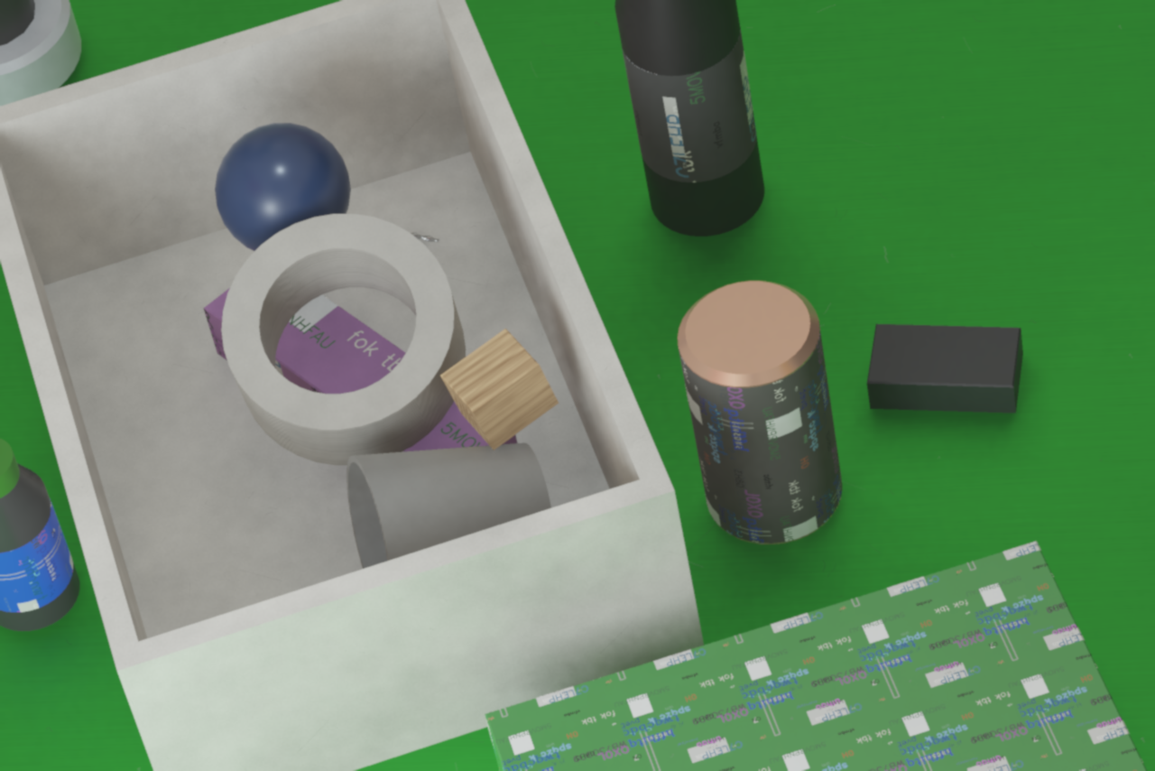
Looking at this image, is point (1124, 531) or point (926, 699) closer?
point (926, 699)

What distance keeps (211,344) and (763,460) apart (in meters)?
0.337

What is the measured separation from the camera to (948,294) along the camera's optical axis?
202.5cm

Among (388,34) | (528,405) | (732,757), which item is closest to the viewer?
(732,757)

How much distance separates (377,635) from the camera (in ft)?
5.958

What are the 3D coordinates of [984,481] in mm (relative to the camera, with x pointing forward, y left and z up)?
(1941, -195, -46)

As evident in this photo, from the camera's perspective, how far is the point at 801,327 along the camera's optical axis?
185.8cm

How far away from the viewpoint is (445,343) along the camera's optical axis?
75.65 inches

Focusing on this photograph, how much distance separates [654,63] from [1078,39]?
270 mm

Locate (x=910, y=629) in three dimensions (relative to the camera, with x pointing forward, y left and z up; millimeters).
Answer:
(1817, -150, -110)

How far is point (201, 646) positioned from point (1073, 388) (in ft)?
1.518

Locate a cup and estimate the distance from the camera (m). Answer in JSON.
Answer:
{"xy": [438, 496], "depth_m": 1.875}

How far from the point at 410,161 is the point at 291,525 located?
24.5cm

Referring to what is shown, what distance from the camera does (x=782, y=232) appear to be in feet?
6.791

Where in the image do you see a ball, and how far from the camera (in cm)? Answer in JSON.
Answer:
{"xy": [279, 181], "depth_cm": 195.8}

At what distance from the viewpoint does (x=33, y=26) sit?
2.205 m

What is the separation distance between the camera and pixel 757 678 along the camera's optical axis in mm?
1811

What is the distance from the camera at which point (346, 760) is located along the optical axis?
6.141ft

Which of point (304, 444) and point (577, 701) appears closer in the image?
point (577, 701)
